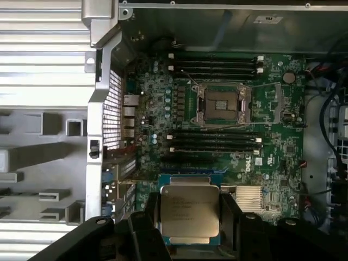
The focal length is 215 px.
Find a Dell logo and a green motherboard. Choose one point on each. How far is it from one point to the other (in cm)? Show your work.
Dell logo: pixel (248, 163), depth: about 37.0 cm
Green motherboard: pixel (271, 180), depth: about 36.9 cm
Gap in the image plane: about 5.1 cm
Depth gap = 37.0 - 36.9 = 0.1 cm
Distance = sqrt(gap in the image plane^2 + depth gap^2) = sqrt(5.1^2 + 0.1^2) = 5.1 cm
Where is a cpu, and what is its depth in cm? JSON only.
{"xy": [190, 213], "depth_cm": 13.8}
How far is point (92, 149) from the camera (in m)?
0.226
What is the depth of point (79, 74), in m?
0.394
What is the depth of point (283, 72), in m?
0.366
